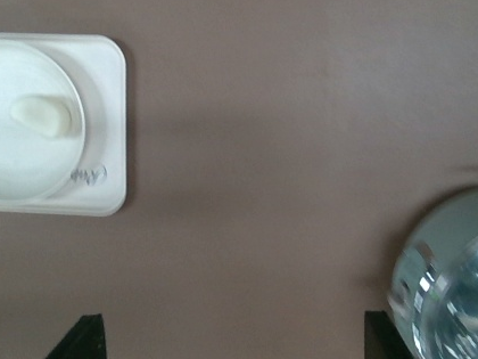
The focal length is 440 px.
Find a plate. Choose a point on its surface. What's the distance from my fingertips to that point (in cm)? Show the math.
Where the fingertips would meet: pixel (235, 320), depth: about 16.4 cm
Plate: pixel (5, 161), depth: about 56.7 cm
Ahead = object depth - fingertip depth = 56.7 - 16.4 = 40.3 cm
Right of the fingertips: about -32.5 cm
Down from the fingertips: about -5.8 cm
Total distance = sqrt(ahead^2 + right^2 + down^2) = sqrt(40.3^2 + (-32.5)^2 + (-5.8)^2) = 52.1 cm
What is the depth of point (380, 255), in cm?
55.5
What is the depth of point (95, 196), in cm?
56.4
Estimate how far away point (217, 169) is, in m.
0.553
